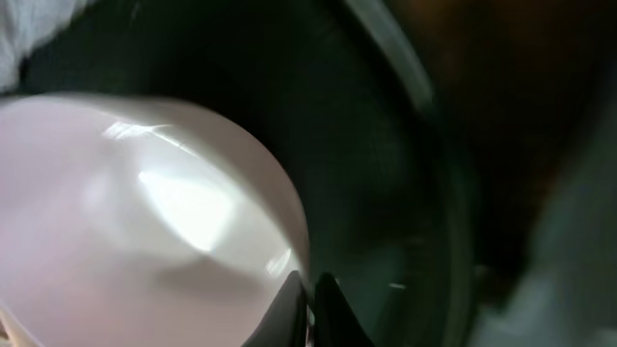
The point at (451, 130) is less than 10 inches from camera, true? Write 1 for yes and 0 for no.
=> 1
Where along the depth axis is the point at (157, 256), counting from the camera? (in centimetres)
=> 14.0
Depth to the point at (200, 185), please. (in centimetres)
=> 13.1
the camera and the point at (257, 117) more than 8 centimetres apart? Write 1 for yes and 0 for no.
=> 1
